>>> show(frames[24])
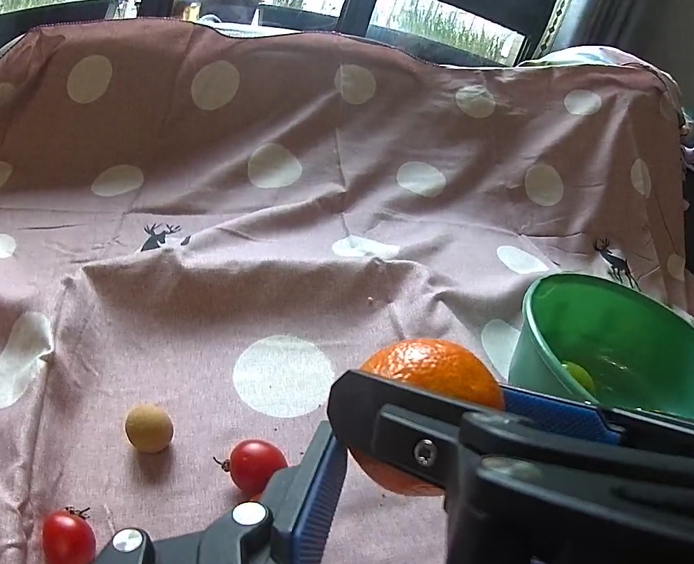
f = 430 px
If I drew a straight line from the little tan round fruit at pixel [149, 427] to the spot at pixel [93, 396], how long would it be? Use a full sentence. The straight-line distance between the little tan round fruit at pixel [149, 427] and the spot at pixel [93, 396] is 6 cm.
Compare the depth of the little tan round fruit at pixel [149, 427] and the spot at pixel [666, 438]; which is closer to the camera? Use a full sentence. In the depth comparison of the little tan round fruit at pixel [149, 427] and the spot at pixel [666, 438], the closer one is the spot at pixel [666, 438].
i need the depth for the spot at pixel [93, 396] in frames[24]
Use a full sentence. The camera depth at the spot at pixel [93, 396] in frames[24] is 23 cm.
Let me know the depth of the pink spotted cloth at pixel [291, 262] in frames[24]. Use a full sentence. Seen from the camera, the pink spotted cloth at pixel [291, 262] in frames[24] lies at a depth of 33 cm.
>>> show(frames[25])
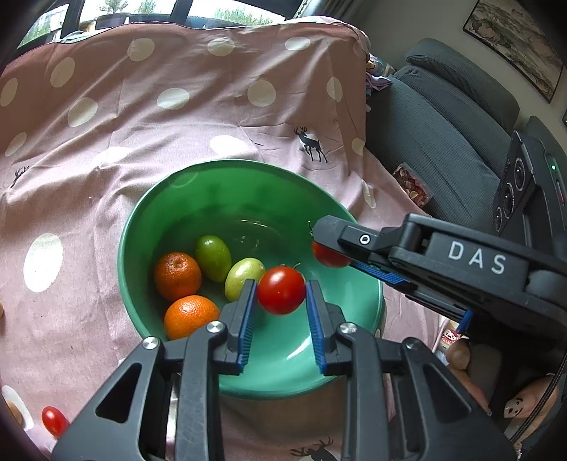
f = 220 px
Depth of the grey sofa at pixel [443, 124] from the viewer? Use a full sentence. In camera coordinates, the grey sofa at pixel [443, 124] has a depth of 53 cm.
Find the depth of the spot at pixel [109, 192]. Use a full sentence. Seen from the camera, the spot at pixel [109, 192] lies at a depth of 17 cm.
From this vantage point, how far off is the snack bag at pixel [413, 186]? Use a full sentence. The depth of the snack bag at pixel [413, 186] is 49 cm.
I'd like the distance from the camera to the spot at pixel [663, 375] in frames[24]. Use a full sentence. The spot at pixel [663, 375] in frames[24] appears at a camera distance of 30 cm.
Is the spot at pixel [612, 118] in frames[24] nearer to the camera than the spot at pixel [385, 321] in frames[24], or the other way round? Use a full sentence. Of the spot at pixel [385, 321] in frames[24] and the spot at pixel [612, 118] in frames[24], the one in front from the camera's view is the spot at pixel [385, 321] in frames[24].
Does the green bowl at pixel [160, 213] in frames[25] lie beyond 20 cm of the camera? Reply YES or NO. NO.
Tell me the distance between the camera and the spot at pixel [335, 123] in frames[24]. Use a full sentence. Along the camera's viewing axis, the spot at pixel [335, 123] in frames[24] is 56 cm out.
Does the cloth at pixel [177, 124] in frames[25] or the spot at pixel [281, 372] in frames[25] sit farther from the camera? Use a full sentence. Comparing how far the cloth at pixel [177, 124] in frames[25] and the spot at pixel [281, 372] in frames[25] are from the camera, the farther is the cloth at pixel [177, 124] in frames[25].
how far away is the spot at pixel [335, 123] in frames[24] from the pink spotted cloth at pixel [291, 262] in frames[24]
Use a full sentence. Measured point to point, the pink spotted cloth at pixel [291, 262] in frames[24] and the spot at pixel [335, 123] in frames[24] are 30 cm apart.
